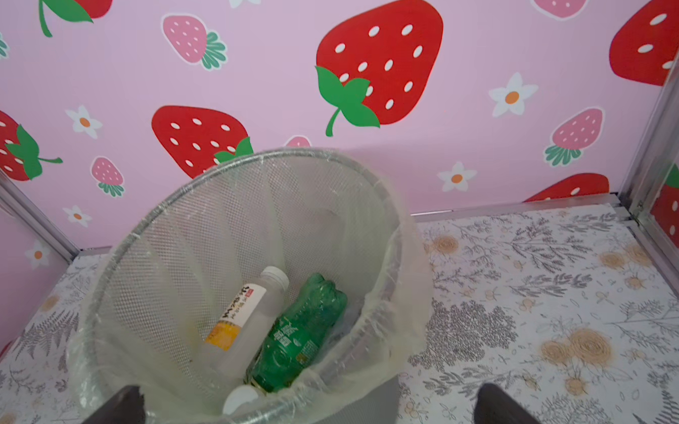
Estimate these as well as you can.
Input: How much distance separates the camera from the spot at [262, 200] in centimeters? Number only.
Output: 39.6
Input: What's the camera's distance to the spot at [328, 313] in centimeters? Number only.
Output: 42.3
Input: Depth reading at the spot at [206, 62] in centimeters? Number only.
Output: 51.5
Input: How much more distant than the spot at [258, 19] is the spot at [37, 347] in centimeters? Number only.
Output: 13.5
